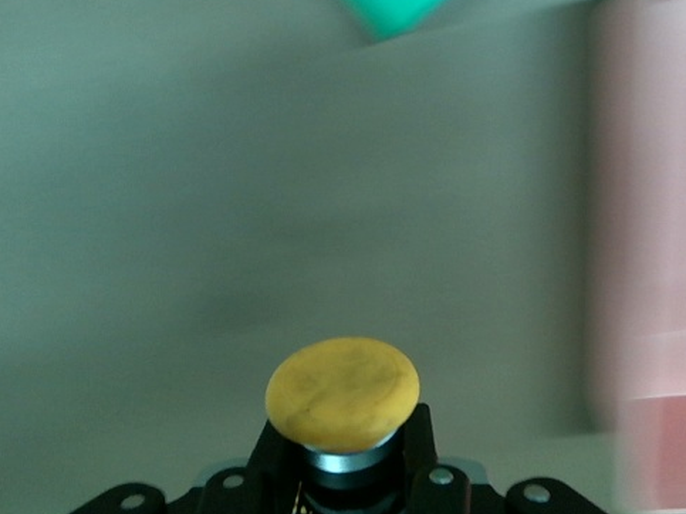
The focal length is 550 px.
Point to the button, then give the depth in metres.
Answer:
(341,395), 0.154 metres

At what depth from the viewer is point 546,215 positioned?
37.7 cm

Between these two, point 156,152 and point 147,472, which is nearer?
point 156,152

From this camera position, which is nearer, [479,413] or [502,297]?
[502,297]

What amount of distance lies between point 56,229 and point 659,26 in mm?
444

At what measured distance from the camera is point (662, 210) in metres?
0.36

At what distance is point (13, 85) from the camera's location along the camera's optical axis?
1.273 feet

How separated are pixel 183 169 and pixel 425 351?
228 mm

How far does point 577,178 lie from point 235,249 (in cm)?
25.2

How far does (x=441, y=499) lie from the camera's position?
0.358 feet

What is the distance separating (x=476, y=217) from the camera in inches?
15.15

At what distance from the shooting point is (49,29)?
1.208ft

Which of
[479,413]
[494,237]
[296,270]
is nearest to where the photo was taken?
[494,237]

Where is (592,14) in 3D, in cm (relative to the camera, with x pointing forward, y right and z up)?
(31.9, 15.4, 14.9)

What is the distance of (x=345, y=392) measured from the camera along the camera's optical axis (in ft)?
0.51

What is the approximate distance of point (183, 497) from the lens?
0.12 metres

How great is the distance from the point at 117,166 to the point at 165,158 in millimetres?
37

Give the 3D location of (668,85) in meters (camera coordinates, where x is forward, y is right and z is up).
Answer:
(0.329, 0.208, 0.109)
